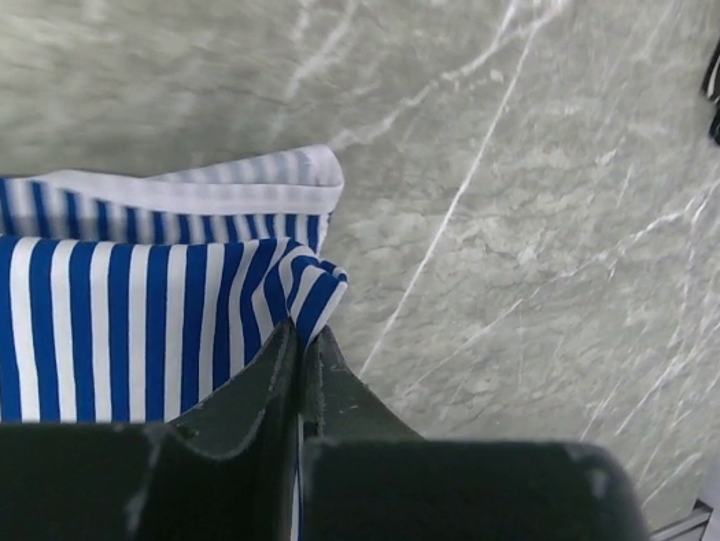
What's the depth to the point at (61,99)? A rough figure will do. 18 centimetres
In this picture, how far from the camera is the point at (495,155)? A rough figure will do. 29 centimetres
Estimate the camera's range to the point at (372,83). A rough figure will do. 24 centimetres
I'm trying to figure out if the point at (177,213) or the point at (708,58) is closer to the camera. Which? the point at (177,213)
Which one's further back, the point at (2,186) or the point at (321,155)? the point at (321,155)
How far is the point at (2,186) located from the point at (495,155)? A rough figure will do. 22 centimetres
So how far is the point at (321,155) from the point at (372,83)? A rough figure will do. 4 centimetres
